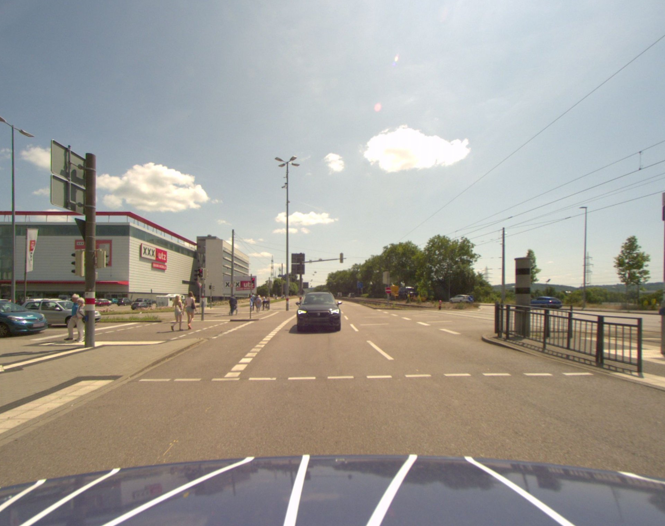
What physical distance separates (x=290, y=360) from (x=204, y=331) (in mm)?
8074

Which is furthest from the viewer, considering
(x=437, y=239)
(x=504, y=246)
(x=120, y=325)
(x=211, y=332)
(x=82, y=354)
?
(x=437, y=239)

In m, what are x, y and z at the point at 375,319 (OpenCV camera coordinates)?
(2.39, 3.25, 17.99)

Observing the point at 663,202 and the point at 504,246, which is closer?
the point at 663,202

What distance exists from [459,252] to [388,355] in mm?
68392

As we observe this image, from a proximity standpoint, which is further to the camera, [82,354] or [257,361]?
[82,354]

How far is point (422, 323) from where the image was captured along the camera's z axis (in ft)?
51.1

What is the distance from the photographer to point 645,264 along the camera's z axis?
119ft

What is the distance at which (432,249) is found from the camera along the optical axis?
7357 centimetres

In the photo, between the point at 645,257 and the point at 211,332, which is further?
the point at 645,257

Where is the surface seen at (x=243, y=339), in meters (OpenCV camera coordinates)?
(-3.35, 2.84, 11.32)

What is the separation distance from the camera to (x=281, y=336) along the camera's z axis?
39.2 feet

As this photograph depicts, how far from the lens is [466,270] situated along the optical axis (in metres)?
63.6

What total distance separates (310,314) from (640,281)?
41779mm

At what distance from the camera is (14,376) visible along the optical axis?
6311 mm

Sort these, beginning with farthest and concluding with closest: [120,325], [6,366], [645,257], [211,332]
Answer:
[645,257] > [120,325] > [211,332] > [6,366]

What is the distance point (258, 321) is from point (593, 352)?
48.9 ft

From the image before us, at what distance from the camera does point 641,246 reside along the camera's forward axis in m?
37.4

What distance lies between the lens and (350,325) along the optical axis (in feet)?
50.7

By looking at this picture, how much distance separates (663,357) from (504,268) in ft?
165

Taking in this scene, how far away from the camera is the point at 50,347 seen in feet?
32.7

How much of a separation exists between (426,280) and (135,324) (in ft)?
230

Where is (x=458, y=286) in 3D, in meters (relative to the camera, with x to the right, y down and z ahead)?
(25.03, 4.94, 65.48)
